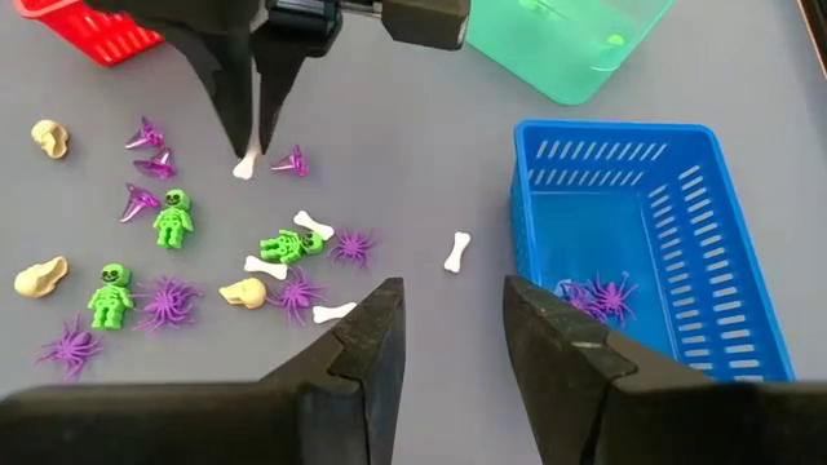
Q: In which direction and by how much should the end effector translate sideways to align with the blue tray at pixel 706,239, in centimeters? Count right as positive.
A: 15.0
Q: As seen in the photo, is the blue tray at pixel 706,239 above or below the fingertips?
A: above
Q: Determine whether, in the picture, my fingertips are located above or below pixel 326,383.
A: above
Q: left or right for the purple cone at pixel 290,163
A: left
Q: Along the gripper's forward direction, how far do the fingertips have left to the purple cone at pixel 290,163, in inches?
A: 6.8
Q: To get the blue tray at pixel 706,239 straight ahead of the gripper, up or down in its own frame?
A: down
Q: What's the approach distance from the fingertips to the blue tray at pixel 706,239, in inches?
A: 4.6
